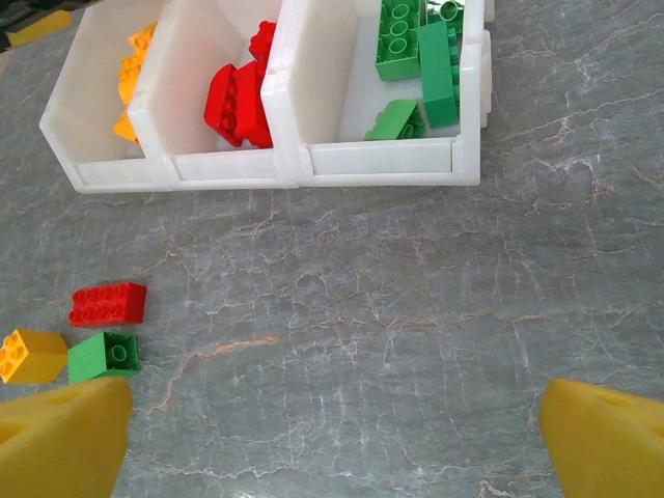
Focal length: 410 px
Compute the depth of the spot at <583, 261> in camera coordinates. 8.9 inches
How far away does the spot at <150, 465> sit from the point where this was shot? 11.5 inches
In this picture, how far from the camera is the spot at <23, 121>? 20.8 inches
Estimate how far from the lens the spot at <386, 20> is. 12.1 inches
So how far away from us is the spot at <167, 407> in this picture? 11.9 inches
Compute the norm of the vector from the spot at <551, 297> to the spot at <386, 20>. 9.1 inches
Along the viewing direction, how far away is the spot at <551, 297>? 8.9 inches
